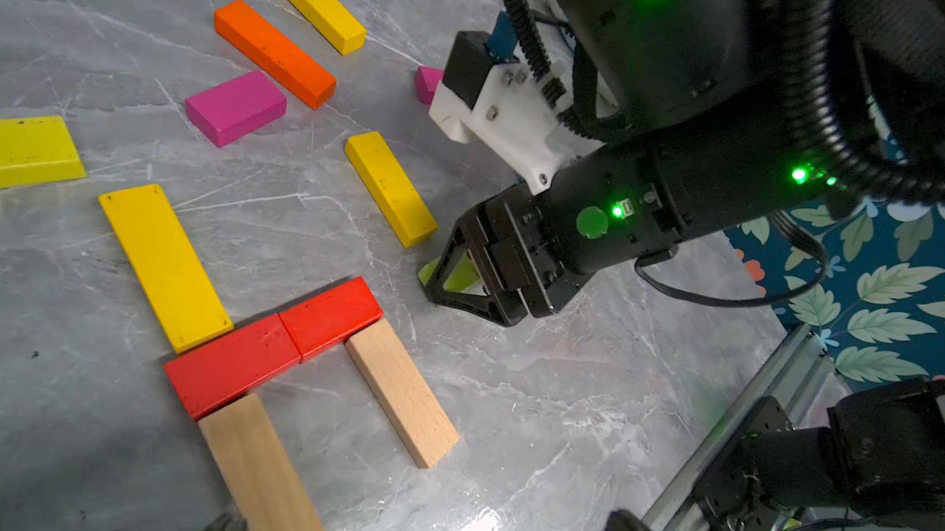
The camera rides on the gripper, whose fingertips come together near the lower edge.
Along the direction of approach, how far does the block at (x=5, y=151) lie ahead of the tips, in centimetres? Something like 14.0 cm.
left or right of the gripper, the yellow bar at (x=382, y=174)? Left!
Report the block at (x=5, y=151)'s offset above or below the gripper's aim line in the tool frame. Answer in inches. Move 3.0 in up.
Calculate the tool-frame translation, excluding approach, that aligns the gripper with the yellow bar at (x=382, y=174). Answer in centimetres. Go 4.0 cm left and 5.3 cm up.
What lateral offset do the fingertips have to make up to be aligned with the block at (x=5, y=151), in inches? 8.5 in left, more or less.
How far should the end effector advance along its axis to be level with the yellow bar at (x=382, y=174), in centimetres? 24.1 cm in the pointing direction.
